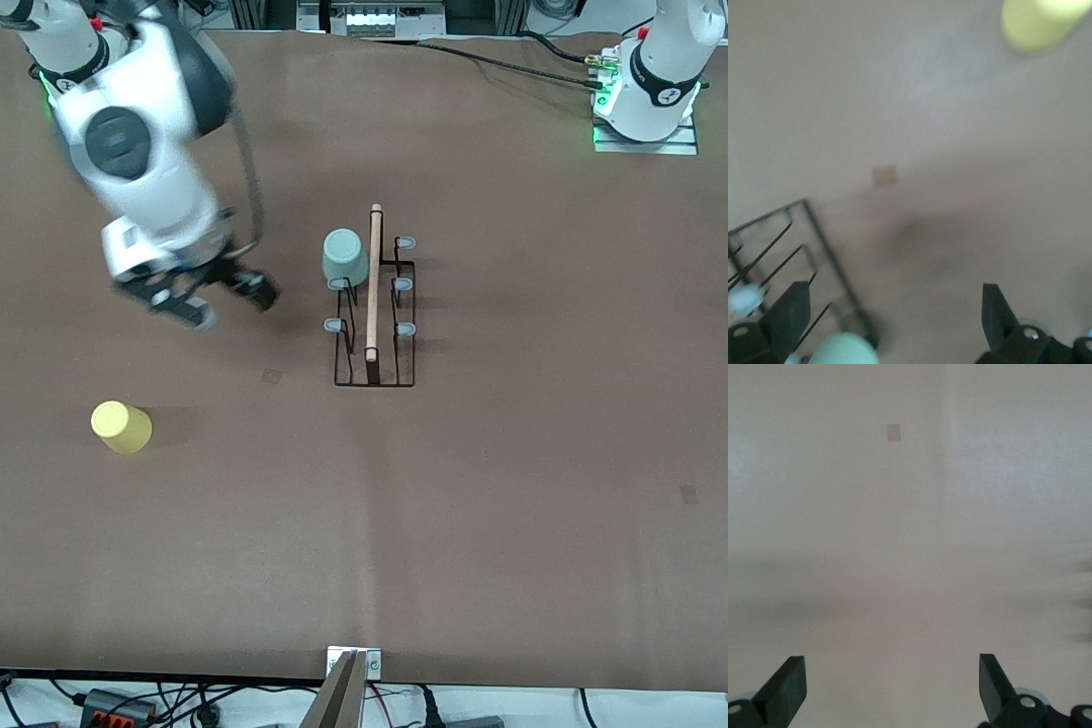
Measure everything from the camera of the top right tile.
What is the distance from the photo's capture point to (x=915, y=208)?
0.36 m

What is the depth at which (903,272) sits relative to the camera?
379mm

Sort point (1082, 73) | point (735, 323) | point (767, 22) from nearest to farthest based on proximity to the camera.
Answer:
point (1082, 73) < point (767, 22) < point (735, 323)

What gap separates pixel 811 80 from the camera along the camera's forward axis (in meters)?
0.34

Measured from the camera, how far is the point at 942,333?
390 millimetres

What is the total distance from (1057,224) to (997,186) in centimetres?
8.6

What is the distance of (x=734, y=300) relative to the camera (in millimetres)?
240

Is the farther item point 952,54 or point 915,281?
point 915,281

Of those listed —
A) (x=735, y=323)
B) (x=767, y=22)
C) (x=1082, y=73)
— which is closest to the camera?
(x=1082, y=73)

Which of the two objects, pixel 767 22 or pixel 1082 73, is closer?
pixel 1082 73

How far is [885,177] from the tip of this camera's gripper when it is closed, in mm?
206

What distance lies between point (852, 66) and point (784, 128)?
0.366 ft

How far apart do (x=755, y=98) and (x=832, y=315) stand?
0.973ft

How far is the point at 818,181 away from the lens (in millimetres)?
367

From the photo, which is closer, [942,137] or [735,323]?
[942,137]

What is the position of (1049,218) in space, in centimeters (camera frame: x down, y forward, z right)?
(4.3, 34.6, 16.7)

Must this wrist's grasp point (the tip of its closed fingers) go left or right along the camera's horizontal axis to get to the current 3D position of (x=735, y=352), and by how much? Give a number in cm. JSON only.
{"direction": "left", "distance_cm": 5.1}

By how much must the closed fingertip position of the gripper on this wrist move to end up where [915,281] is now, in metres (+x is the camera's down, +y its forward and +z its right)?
(0.069, 0.216, 0.014)

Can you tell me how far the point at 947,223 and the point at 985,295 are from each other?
0.22 meters

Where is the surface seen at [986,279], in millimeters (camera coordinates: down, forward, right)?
(124, 369, 97)

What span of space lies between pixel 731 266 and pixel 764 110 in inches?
8.54

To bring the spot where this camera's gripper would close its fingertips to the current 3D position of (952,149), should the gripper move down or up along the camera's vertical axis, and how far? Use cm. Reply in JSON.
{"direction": "up", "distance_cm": 9.9}

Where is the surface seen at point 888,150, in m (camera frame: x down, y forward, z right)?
(-0.037, 0.351, -0.026)

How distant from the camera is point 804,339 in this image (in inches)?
16.30

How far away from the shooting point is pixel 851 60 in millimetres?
336

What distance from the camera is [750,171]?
1.227ft

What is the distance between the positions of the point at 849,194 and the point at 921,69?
171 mm
